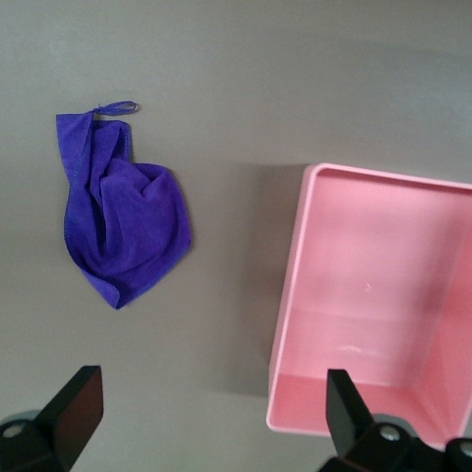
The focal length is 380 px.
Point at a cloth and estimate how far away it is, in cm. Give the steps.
Position in the image: (126, 218)
Edges: (96, 108), (142, 292)
Span in pixels = √((142 - 96)² + (292 - 108)²) = 190 px
Actual span ≈ 23.5 cm
Depth = focal length · actual span / span in pixels = 380 · 23.5 / 190 = 47.0 cm
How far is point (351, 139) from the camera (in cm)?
45.4
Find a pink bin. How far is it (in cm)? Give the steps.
Position in the image: (405, 267)
Edges: (385, 413), (427, 179)
Span in pixels = √((427 - 385)² + (413 - 179)²) = 238 px
Actual span ≈ 31.1 cm
Depth = focal length · actual span / span in pixels = 380 · 31.1 / 238 = 49.7 cm
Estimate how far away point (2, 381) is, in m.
0.552
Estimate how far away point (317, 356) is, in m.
0.535
